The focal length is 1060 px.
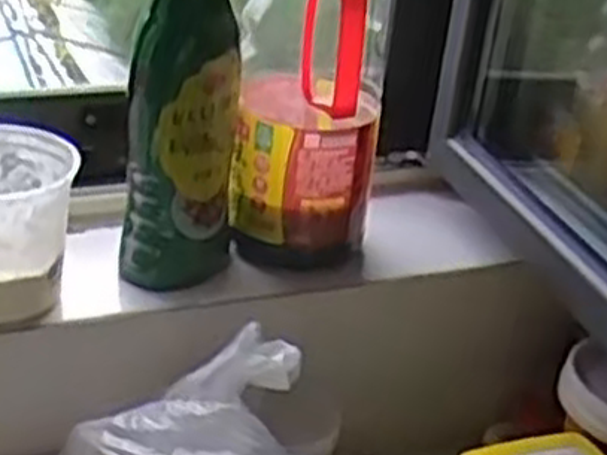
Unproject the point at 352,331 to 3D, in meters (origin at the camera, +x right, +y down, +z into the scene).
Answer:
(0.041, 0.087, 0.890)

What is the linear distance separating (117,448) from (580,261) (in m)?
0.348

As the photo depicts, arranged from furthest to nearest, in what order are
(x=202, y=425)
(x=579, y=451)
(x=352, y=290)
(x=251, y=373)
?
1. (x=352, y=290)
2. (x=579, y=451)
3. (x=251, y=373)
4. (x=202, y=425)

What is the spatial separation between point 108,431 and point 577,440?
35.3 cm

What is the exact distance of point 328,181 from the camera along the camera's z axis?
31.60 inches

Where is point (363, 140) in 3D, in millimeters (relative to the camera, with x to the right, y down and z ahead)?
(44, -65, 802)

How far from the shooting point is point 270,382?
2.232 ft

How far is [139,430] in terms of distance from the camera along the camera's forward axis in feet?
2.098

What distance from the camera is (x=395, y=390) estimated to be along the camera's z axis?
3.053 feet

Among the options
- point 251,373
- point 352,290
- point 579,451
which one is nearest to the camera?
point 251,373

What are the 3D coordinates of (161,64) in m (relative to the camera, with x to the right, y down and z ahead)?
(-0.096, -0.110, 0.714)

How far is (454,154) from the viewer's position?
0.913 meters

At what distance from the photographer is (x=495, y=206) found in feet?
2.818

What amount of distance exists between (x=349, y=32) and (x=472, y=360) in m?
0.319

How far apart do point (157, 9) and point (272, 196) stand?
178 millimetres

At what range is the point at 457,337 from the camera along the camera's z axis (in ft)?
2.972

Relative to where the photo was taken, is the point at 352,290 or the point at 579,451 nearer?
the point at 579,451

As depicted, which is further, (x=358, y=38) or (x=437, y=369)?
(x=437, y=369)

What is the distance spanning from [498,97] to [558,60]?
0.069 metres

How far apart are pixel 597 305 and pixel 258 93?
1.030ft

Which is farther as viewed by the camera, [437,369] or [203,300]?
[437,369]

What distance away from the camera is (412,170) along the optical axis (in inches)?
39.99

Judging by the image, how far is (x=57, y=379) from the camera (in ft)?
2.386
